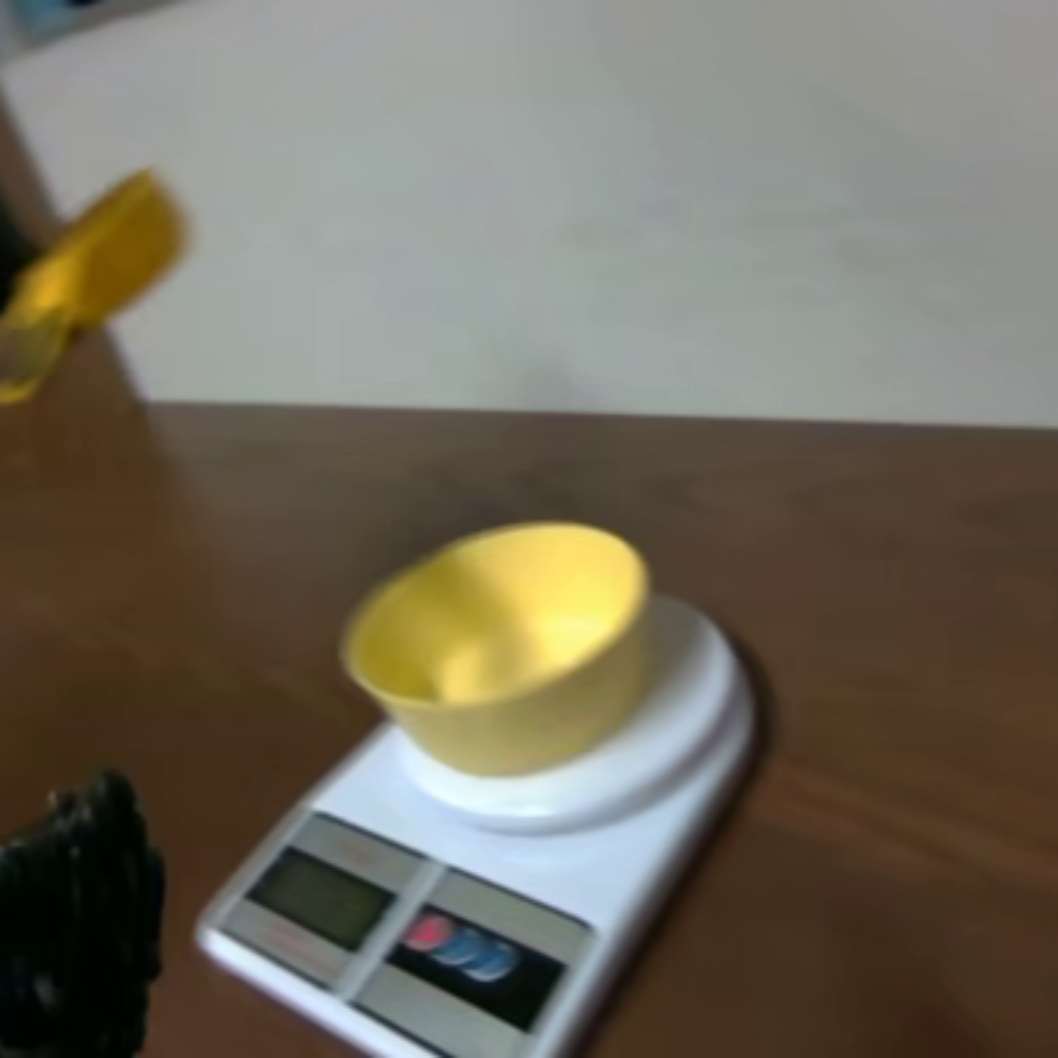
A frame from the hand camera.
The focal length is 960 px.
Prompt: Tell me the distance between the yellow scoop near 121,245 and the scale near 433,912.
Response: 24.4 cm.

Prompt: How wide is the pale yellow-green bowl from the gripper's point of view?
Response: 11.6 cm.

Prompt: In terms of distance to the camera, which is greater: the yellow scoop near 121,245 or the pale yellow-green bowl?
Response: The pale yellow-green bowl.

